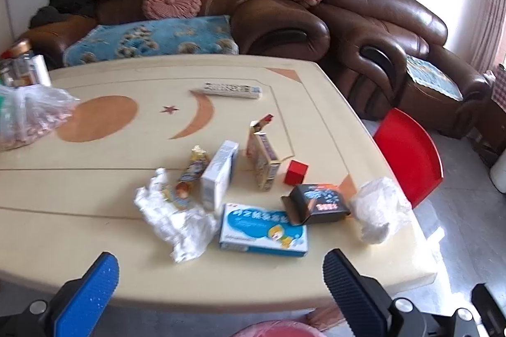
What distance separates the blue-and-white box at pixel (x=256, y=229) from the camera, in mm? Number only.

321

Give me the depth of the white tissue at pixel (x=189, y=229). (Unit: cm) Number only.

33.0

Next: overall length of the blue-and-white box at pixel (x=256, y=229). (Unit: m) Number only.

0.113

